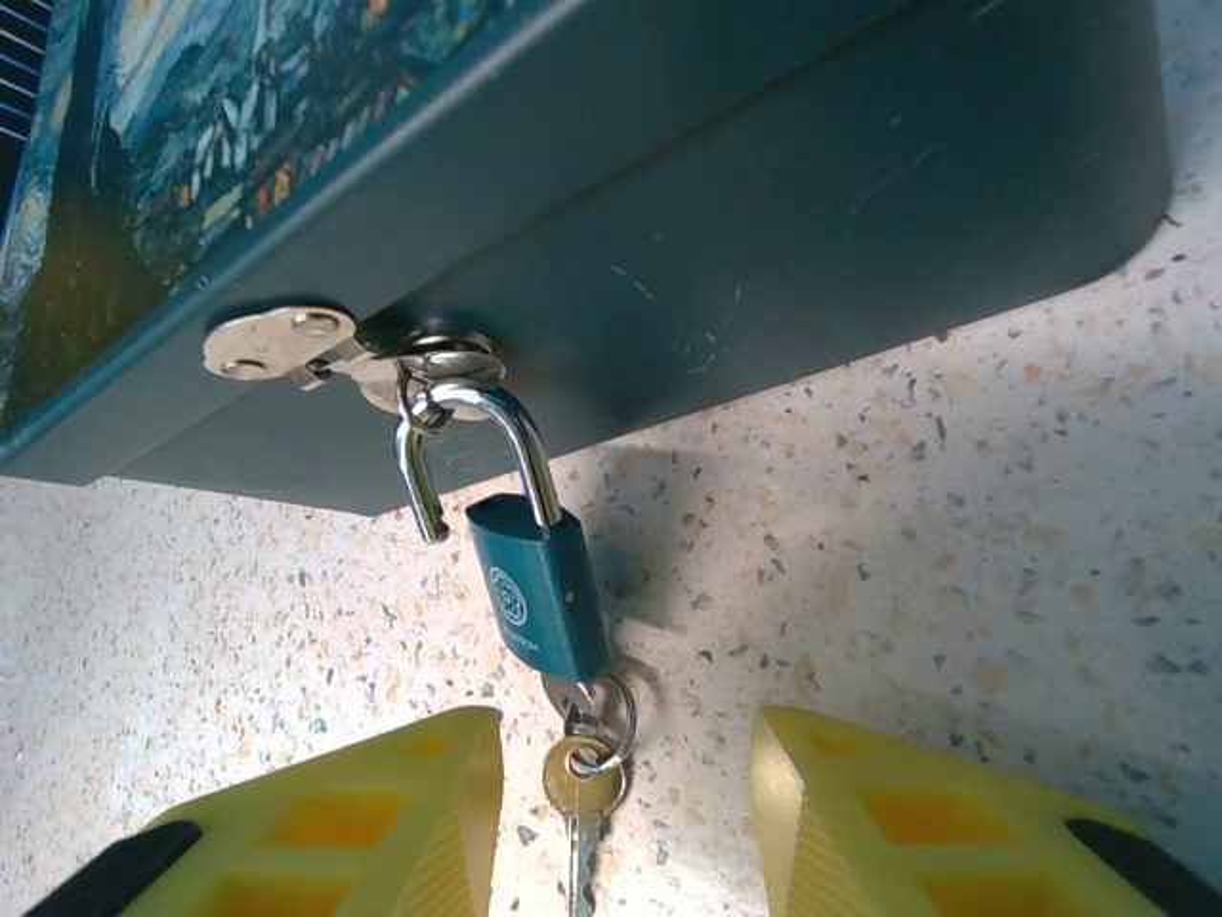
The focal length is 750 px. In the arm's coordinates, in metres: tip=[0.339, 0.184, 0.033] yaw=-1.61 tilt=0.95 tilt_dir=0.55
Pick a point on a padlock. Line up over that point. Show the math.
Padlock: at (531, 549)
Going straight down, the gripper lands at: (722, 734)
Gap right in the image: about -0.014 m
Gap up in the image: about 0.025 m
Image right, in the arm's axes = (cos(yaw), sin(yaw)) = (cos(-1.61), sin(-1.61)) = (-0.039, -0.999)
Image up, in the arm's axes = (-sin(yaw), cos(yaw)) = (0.999, -0.039)
Move = gap right * image right + gap up * image up = -0.014 * (-0.039, -0.999) + 0.025 * (0.999, -0.039) = (0.026, 0.013) m
Goal = tip + move = (0.339, 0.184) + (0.026, 0.013) = (0.365, 0.197) m
Distance to move = sqrt(0.026^2 + 0.013^2) = 0.029 m
Lined up before the move (within 0.02 m)? 0.029 >= 0.02, so no
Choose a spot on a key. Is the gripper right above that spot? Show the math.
Key: at (587, 801)
Going straight down, the gripper lands at: (722, 734)
Gap right in the image: about -0.025 m
Gap up in the image: about -0.011 m
Image right, in the arm's axes = (cos(yaw), sin(yaw)) = (cos(-1.61), sin(-1.61)) = (-0.039, -0.999)
Image up, in the arm's axes = (-sin(yaw), cos(yaw)) = (0.999, -0.039)
Move = gap right * image right + gap up * image up = -0.025 * (-0.039, -0.999) + (-0.011) * (0.999, -0.039) = (-0.010, 0.025) m
Goal = tip + move = (0.339, 0.184) + (-0.010, 0.025) = (0.329, 0.209) m
Distance to move = sqrt((-0.010)^2 + 0.025^2) = 0.027 m
Lined up (within 0.02 m)? 0.027 >= 0.02, so no
